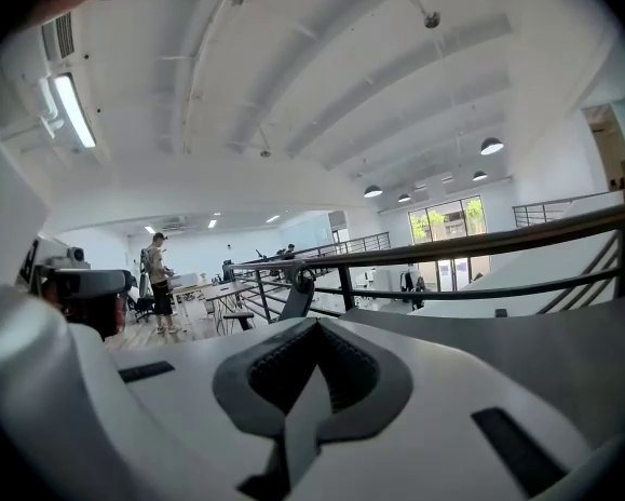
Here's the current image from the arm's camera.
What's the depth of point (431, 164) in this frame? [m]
Estimated at 5.10 metres.

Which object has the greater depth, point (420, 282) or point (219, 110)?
The farther one is point (420, 282).

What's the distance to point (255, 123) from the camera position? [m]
I'd say 2.63 metres.

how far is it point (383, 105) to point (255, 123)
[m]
About 2.84 metres, straight-line.

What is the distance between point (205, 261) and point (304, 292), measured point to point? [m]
It comes to 7.25 metres.

